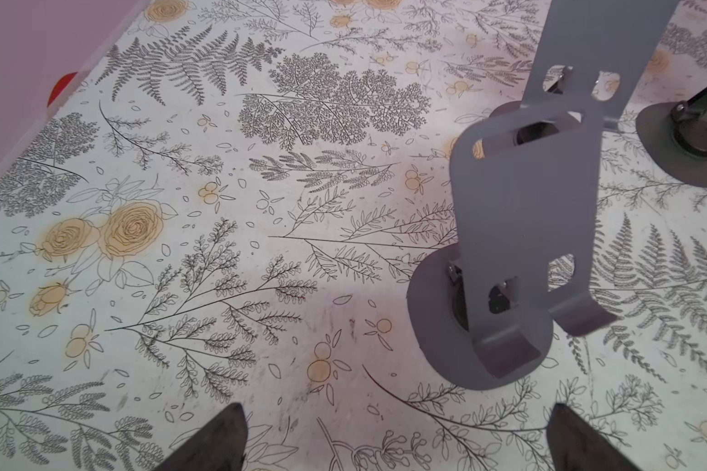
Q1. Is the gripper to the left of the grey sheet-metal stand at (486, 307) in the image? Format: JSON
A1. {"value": true}

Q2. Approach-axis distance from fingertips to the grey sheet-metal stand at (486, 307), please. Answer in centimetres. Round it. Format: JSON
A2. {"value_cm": 3}

